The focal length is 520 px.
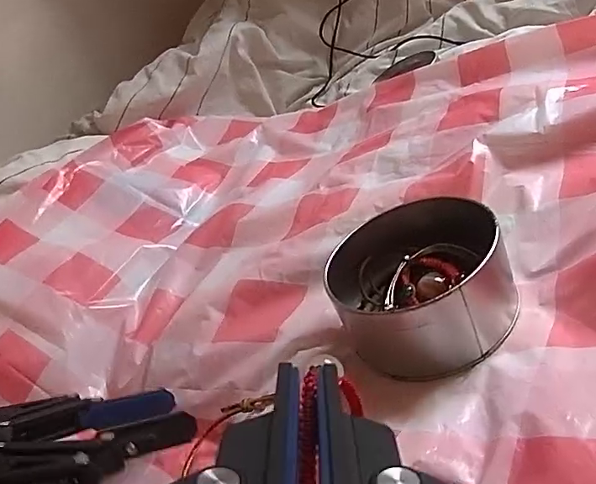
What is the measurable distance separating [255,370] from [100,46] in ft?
2.621

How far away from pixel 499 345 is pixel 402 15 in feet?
2.063

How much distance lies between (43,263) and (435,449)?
0.403 m

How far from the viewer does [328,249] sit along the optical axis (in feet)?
1.195

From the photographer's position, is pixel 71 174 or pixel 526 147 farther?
pixel 71 174

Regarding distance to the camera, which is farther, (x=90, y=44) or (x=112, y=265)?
(x=90, y=44)

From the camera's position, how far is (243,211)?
48.5 centimetres

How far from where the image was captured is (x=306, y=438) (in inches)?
4.03

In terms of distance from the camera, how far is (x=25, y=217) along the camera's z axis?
1.668ft

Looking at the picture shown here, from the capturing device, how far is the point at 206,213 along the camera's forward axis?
56.2 centimetres

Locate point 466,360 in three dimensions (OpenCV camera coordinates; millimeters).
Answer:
(84, 59, 244)

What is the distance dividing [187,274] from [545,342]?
315 millimetres

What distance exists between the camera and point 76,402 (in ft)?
0.964

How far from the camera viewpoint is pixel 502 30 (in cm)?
58.8

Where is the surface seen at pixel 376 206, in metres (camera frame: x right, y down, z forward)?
(0.057, -0.026, 0.372)

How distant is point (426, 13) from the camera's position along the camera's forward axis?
0.714 metres

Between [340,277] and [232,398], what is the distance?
0.104 m

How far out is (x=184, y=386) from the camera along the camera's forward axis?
34.3 cm

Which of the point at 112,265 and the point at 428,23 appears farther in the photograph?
the point at 428,23

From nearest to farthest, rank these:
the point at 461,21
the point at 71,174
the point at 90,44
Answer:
the point at 71,174 → the point at 461,21 → the point at 90,44

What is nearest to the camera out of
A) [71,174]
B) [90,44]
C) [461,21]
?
[71,174]

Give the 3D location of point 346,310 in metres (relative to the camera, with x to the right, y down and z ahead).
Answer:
(0.024, 0.034, 0.252)

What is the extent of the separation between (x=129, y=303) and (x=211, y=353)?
5.71 inches
